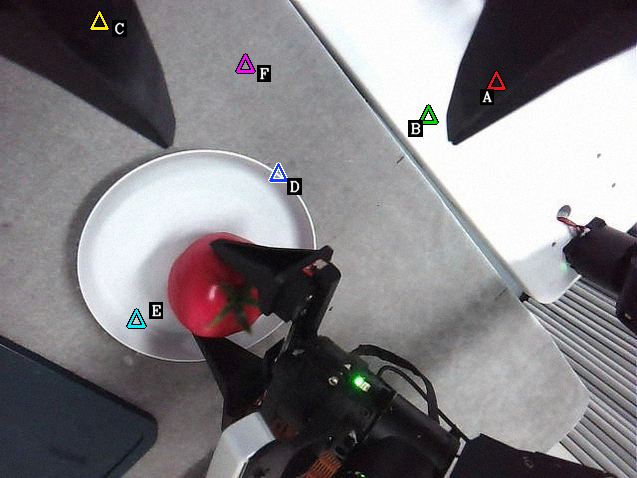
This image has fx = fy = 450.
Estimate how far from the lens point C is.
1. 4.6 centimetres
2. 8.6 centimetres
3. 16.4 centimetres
2.
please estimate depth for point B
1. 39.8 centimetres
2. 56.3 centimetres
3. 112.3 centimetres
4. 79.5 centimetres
1.
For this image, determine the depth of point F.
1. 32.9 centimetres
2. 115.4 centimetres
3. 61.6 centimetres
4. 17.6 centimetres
1.
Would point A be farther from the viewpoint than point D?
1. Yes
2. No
2.
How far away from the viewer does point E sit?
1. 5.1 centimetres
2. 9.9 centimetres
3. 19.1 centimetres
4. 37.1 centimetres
4.
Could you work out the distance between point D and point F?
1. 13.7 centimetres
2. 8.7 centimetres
2.
